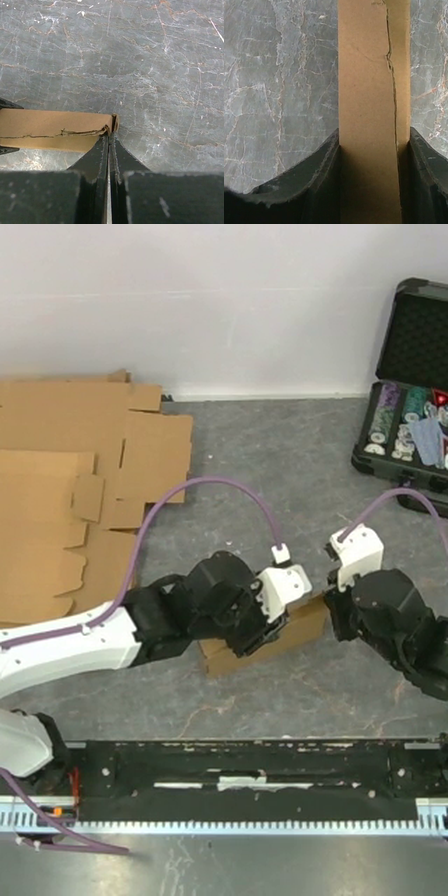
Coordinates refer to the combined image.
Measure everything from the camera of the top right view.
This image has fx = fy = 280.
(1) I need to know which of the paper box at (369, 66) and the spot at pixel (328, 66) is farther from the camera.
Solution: The spot at pixel (328, 66).
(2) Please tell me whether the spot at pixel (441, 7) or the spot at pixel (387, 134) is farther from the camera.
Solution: The spot at pixel (441, 7).
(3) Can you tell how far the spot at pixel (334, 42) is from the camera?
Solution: About 25.3 cm.
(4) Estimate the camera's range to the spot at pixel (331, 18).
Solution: About 25.3 cm.
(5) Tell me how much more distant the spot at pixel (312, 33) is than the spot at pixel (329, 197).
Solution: About 15.9 cm.
